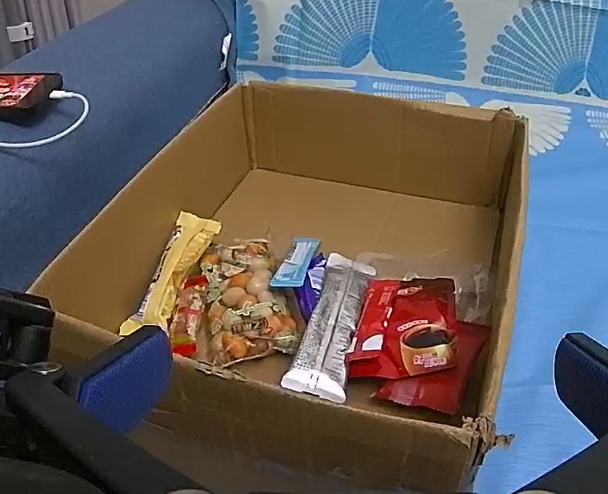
### depth of the spot at pixel (x=354, y=345)
The camera is 15.0 inches from the spot at pixel (x=354, y=345).

### depth of the spot at pixel (x=538, y=13)
The camera is 27.1 inches from the spot at pixel (x=538, y=13).

### depth of the spot at pixel (x=511, y=465)
The camera is 14.2 inches from the spot at pixel (x=511, y=465).

### depth of the spot at pixel (x=256, y=450)
The camera is 12.3 inches from the spot at pixel (x=256, y=450).

### depth of the spot at pixel (x=509, y=396)
The camera is 15.9 inches from the spot at pixel (x=509, y=396).

### depth of the spot at pixel (x=292, y=484)
The camera is 12.6 inches from the spot at pixel (x=292, y=484).

